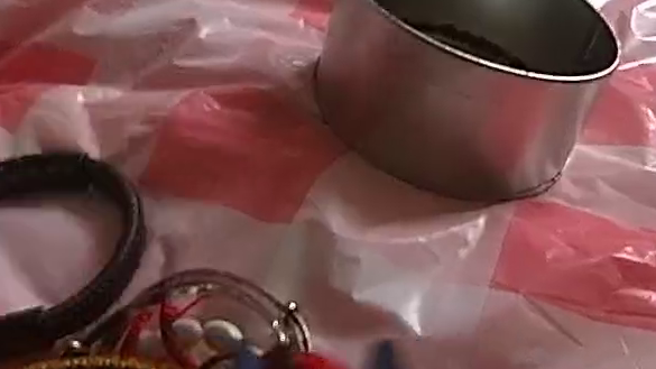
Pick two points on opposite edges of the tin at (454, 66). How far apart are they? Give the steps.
Real span ~ 8.8 cm
Edge pixels: (331, 12), (583, 122)
Span in pixels = sqrt((583 - 331)**2 + (122 - 12)**2) = 275 px
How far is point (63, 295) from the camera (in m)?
0.185
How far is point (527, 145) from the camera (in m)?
0.207
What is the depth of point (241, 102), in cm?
22.9
